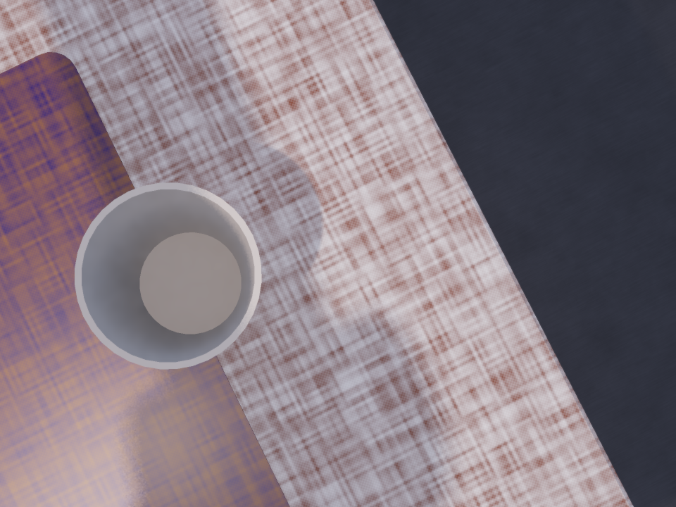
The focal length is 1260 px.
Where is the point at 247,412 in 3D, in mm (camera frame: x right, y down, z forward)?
(-46, 80, 637)

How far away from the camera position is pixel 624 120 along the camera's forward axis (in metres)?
1.555

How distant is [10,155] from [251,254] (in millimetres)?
162

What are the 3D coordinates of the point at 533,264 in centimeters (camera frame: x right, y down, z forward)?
(23.9, 1.3, 154.4)

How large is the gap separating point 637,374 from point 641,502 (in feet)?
0.504

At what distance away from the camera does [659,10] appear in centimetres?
156.4

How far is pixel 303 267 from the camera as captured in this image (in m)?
0.642

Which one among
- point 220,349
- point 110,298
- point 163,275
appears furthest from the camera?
point 163,275

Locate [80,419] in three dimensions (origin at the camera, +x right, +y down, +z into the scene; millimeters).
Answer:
(-130, 84, 635)

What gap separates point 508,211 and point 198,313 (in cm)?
95.8

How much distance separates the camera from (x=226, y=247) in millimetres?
637

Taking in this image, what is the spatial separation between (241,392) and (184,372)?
3.0 cm

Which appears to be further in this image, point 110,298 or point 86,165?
point 86,165

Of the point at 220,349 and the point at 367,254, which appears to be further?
the point at 367,254

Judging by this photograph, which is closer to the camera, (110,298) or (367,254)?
(110,298)

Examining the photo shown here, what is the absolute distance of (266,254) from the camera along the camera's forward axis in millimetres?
642

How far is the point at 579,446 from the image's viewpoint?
636 millimetres

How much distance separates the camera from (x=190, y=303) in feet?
2.083

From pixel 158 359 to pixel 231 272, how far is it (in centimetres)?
9.2

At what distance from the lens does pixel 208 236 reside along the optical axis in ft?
2.090

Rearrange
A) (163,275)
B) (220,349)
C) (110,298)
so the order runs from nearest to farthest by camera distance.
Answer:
(220,349) < (110,298) < (163,275)

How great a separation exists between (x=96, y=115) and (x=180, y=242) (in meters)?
0.079

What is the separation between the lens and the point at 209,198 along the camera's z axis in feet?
1.817
